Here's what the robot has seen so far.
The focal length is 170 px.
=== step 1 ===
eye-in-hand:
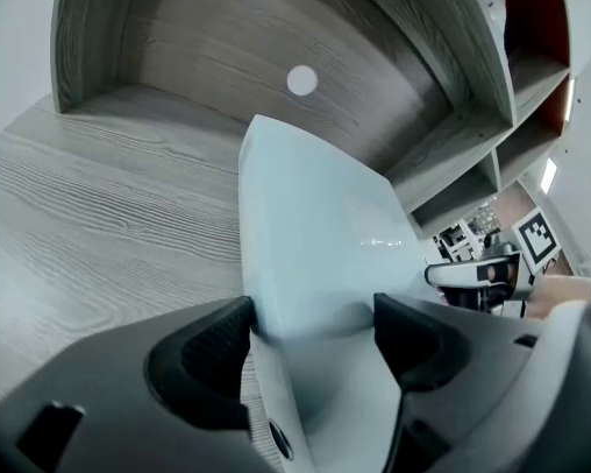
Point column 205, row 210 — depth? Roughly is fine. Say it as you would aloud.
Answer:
One hundred seventy-one millimetres
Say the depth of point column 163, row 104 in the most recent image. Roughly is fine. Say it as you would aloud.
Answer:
One hundred ninety millimetres
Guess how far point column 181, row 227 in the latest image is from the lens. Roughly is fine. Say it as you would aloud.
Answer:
One hundred fifty millimetres
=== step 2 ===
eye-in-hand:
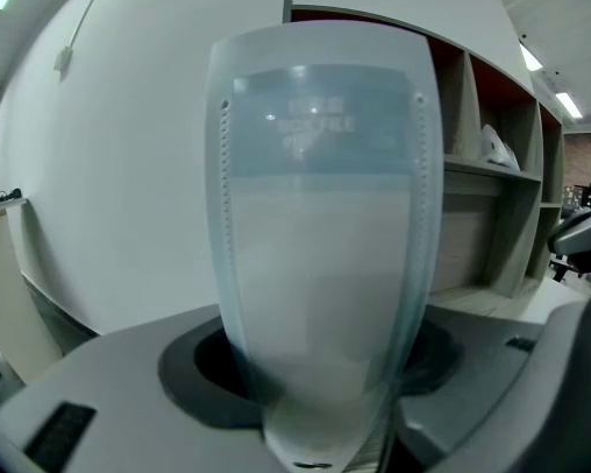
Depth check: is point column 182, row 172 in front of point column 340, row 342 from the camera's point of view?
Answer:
Nope
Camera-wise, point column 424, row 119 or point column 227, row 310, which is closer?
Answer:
Point column 424, row 119
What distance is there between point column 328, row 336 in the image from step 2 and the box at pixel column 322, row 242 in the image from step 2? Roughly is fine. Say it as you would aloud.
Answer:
Forty-two millimetres
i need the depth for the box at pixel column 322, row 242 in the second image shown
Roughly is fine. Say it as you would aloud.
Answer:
Fifty-nine millimetres
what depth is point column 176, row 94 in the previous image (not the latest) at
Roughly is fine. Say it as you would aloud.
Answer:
Two hundred ten millimetres
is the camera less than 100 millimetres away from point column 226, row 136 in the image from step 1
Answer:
Nope
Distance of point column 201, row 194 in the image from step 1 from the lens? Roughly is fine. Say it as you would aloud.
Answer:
One hundred seventy-five millimetres
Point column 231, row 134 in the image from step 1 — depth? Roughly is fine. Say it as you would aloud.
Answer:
Two hundred forty-five millimetres
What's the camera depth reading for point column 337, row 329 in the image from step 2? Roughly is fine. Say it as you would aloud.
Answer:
Sixty-eight millimetres
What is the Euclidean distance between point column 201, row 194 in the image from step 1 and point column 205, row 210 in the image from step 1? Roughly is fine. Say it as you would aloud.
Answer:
Nineteen millimetres
